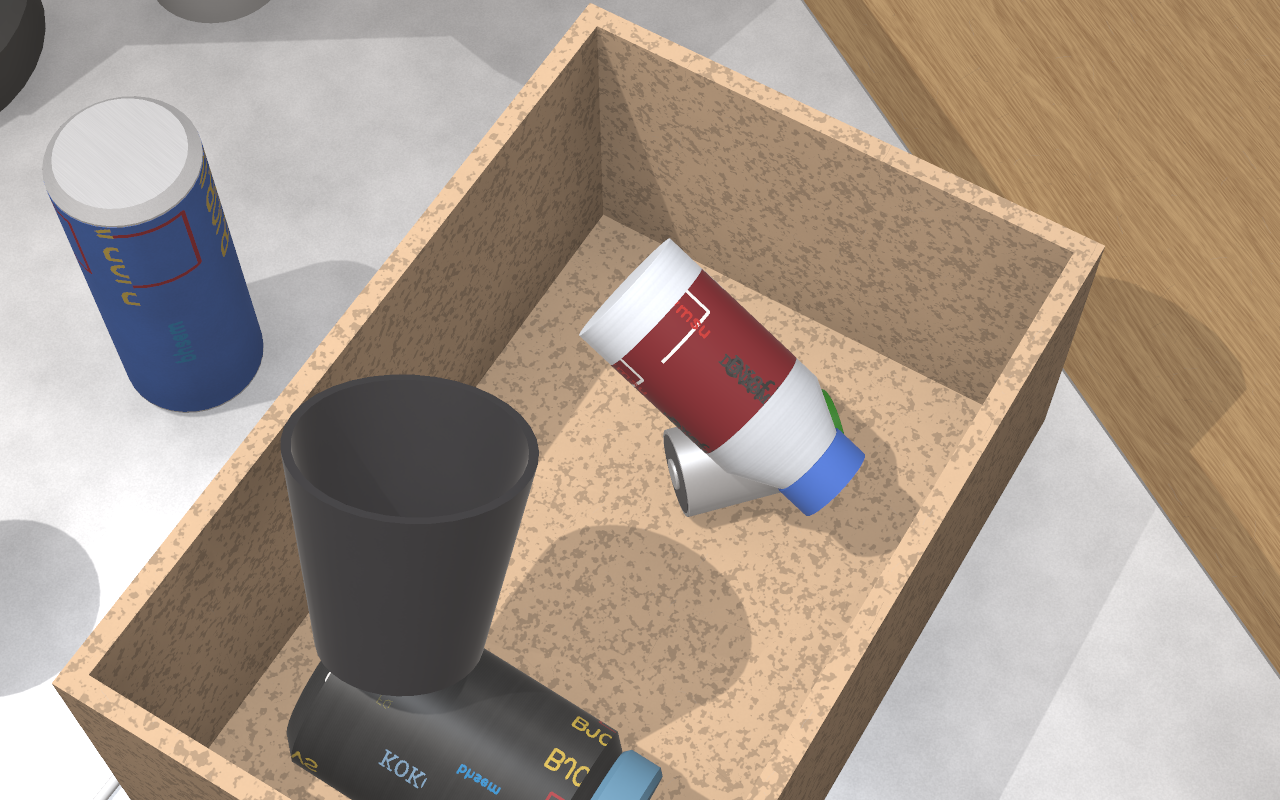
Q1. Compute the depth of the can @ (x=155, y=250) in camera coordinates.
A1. approximately 693 mm

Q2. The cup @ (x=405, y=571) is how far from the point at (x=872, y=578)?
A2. approximately 219 mm

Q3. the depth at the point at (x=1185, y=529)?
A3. approximately 1562 mm

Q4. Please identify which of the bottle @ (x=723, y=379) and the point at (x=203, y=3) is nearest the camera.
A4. the bottle @ (x=723, y=379)

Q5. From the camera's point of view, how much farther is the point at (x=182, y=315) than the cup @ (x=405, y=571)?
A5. approximately 133 mm

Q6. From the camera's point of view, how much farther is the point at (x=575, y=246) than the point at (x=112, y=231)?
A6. approximately 140 mm

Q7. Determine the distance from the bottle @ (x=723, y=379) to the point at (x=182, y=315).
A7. approximately 193 mm

